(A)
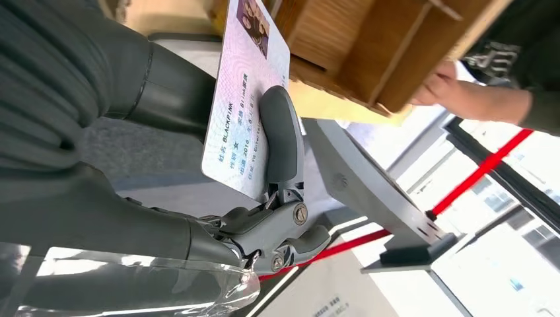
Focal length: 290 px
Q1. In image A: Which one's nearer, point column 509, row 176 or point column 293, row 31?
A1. Point column 293, row 31

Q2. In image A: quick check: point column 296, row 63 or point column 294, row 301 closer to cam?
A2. Point column 296, row 63

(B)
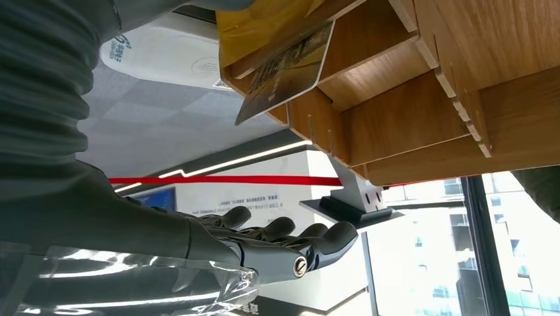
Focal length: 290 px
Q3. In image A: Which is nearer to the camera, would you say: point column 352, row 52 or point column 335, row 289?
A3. Point column 352, row 52

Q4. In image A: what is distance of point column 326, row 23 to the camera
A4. 0.248 m

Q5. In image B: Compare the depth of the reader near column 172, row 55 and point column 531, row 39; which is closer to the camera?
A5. Point column 531, row 39

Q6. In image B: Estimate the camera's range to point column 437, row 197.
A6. 3.156 m

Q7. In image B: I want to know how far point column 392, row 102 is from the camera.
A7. 0.208 m

